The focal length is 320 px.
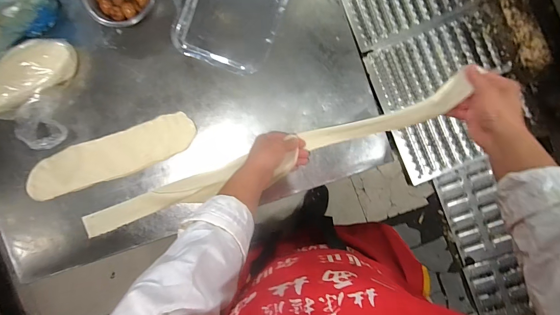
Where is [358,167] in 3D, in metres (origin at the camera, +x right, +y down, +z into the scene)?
(0.148, 0.019, 0.603)

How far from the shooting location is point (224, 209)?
0.44 metres

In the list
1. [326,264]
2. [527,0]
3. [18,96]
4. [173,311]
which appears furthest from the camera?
[527,0]

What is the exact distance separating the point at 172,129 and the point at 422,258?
3.941ft

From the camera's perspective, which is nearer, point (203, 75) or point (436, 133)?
point (203, 75)

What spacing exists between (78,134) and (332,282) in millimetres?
592

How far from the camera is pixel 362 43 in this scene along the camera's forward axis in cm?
133.9

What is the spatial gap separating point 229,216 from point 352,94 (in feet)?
1.08

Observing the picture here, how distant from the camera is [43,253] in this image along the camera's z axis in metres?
0.66

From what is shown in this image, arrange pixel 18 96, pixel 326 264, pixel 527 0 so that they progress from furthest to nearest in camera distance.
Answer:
pixel 527 0 > pixel 18 96 > pixel 326 264

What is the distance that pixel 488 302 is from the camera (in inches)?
52.80

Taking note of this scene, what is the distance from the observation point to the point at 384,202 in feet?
4.51

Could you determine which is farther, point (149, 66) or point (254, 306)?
point (149, 66)

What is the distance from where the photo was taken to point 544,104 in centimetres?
138.6

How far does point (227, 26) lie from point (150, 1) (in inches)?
5.71

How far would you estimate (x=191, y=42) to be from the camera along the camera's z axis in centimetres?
61.5

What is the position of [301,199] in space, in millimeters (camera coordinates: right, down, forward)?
(95, 181, 1392)

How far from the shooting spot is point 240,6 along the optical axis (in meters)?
0.62

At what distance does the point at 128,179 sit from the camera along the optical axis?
63.4cm

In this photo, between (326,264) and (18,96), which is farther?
(18,96)

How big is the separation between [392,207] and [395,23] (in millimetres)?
774

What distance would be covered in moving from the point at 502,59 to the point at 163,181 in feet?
4.66

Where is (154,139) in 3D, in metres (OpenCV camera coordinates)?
(-0.245, -0.034, 0.624)
